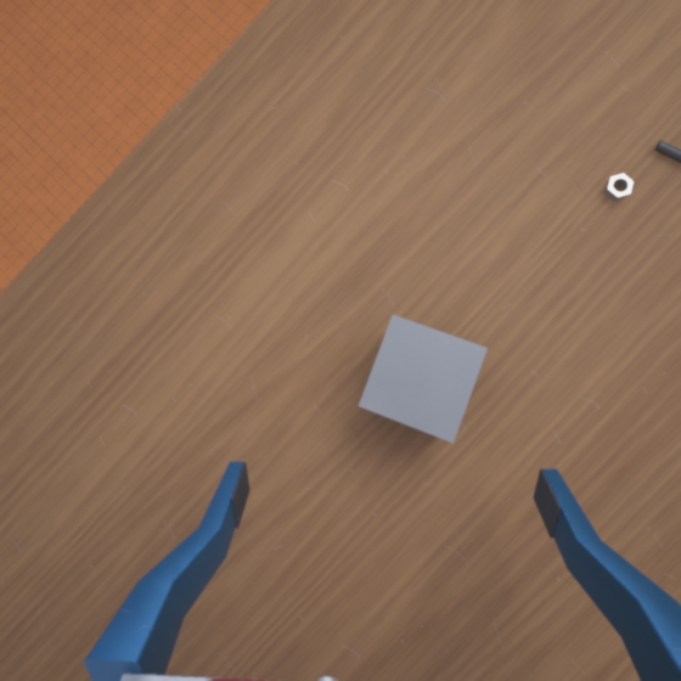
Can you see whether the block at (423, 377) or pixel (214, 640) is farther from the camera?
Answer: Between the block at (423, 377) and pixel (214, 640), the one lying at greater depth is pixel (214, 640).
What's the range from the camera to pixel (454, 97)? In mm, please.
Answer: The z-distance from the camera to pixel (454, 97) is 222 mm.
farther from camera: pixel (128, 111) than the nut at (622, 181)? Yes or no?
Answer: yes
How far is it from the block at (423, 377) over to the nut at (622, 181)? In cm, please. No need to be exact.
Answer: The real-world distance between the block at (423, 377) and the nut at (622, 181) is approximately 13 cm.
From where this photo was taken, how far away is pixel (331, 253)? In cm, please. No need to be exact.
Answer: From the viewpoint of this photo, pixel (331, 253) is 22 cm away.
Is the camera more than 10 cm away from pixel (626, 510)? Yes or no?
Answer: yes
